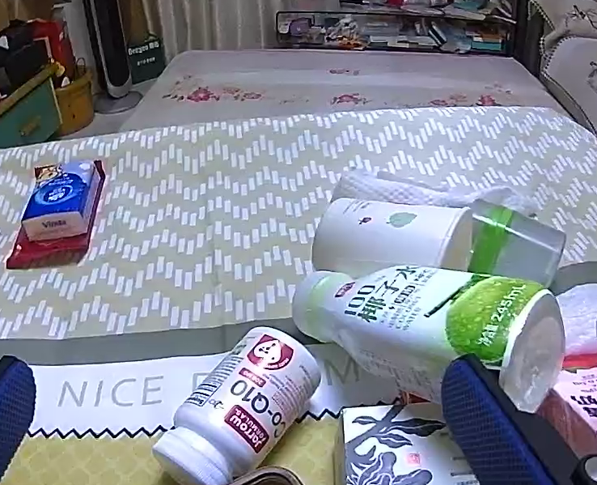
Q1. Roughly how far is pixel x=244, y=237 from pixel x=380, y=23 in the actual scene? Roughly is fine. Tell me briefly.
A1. The straight-line distance between pixel x=244, y=237 and pixel x=380, y=23 is 236 centimeters.

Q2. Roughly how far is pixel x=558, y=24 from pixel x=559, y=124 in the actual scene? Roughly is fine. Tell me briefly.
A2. The straight-line distance between pixel x=558, y=24 and pixel x=559, y=124 is 177 centimeters.

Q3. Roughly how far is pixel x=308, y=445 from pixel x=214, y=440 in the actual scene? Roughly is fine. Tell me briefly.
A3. The straight-line distance between pixel x=308, y=445 and pixel x=214, y=440 is 6 centimeters.

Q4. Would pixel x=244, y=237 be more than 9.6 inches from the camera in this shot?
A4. Yes.

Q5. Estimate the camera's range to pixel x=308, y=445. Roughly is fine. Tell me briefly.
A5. The estimated depth of pixel x=308, y=445 from the camera is 24 centimeters.

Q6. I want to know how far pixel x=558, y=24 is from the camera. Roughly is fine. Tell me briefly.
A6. Looking through the camera, pixel x=558, y=24 is about 180 centimeters away.

